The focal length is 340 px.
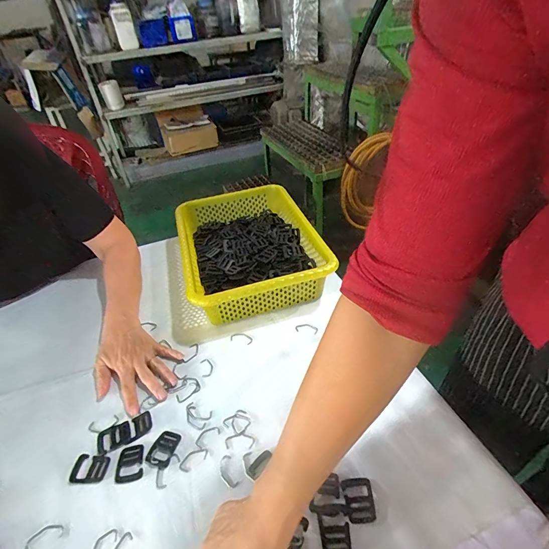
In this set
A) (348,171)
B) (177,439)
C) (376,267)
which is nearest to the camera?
(376,267)

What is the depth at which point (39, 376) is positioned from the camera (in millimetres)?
530

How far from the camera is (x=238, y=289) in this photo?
0.54 meters

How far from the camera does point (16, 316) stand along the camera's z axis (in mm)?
641

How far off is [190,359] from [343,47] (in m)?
2.48

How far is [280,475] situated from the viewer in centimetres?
27.1

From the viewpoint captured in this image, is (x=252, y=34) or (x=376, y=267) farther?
(x=252, y=34)

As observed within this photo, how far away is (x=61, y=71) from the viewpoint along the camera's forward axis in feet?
5.75

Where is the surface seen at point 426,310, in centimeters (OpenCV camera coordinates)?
(10.6, 2.5, 23.6)

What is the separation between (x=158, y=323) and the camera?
608mm

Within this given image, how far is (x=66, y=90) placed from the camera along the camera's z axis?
186.8 cm

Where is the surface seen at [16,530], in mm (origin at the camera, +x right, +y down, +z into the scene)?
(-286, 284, 375)

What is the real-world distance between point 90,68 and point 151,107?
1.491ft

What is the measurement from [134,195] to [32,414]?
5.815 ft

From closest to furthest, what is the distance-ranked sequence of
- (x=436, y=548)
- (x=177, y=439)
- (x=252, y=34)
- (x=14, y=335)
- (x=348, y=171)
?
(x=436, y=548), (x=177, y=439), (x=14, y=335), (x=348, y=171), (x=252, y=34)

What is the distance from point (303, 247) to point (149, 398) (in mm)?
386

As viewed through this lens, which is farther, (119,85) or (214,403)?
(119,85)

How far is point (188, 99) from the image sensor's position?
2556 mm

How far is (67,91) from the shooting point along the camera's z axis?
1876mm

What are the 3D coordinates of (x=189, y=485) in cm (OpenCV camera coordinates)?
(-10.1, 24.9, 40.0)

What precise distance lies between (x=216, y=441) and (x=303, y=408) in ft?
0.72

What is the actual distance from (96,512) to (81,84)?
2.29m

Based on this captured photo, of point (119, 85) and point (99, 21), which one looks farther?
point (119, 85)
